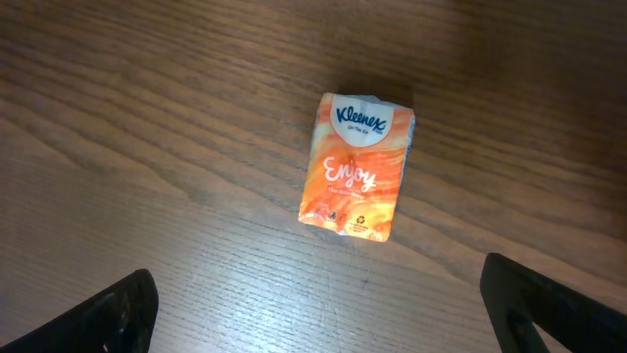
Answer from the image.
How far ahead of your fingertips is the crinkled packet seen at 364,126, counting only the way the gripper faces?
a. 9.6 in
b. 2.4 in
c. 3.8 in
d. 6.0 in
c. 3.8 in
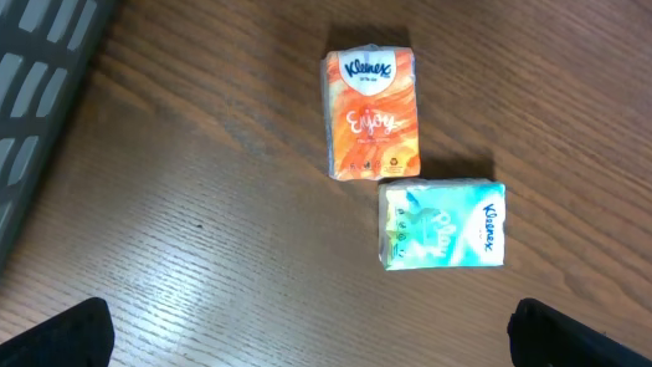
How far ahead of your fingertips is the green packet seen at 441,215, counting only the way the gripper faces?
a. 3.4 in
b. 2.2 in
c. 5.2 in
c. 5.2 in
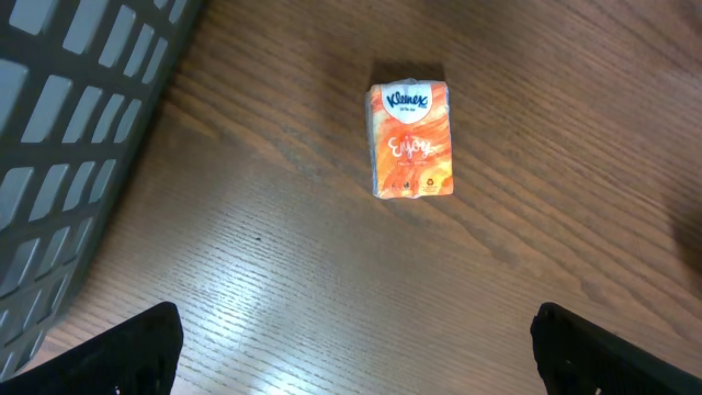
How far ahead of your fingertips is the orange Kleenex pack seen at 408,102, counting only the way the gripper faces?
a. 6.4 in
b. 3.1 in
a. 6.4 in
